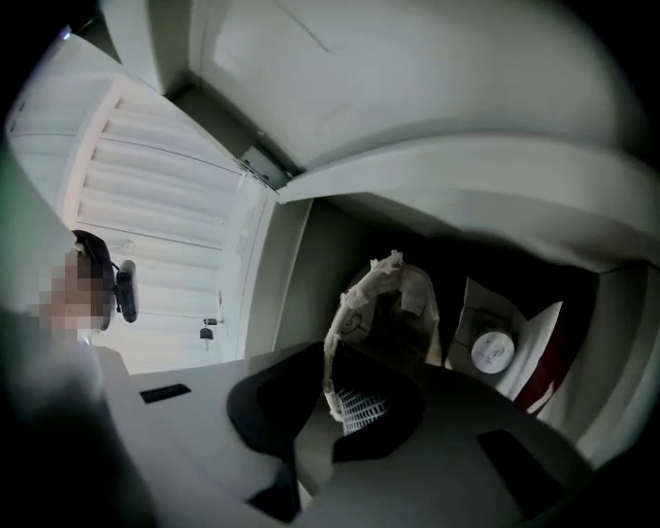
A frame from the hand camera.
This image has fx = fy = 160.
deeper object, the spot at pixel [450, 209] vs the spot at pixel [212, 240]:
the spot at pixel [212, 240]
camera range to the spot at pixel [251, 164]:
7.3 centimetres
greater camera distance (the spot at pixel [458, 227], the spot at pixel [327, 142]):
the spot at pixel [458, 227]
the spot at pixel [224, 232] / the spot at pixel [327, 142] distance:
158.5 centimetres
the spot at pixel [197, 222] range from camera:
108.9 centimetres
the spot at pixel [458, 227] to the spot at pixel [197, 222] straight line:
164.2 centimetres
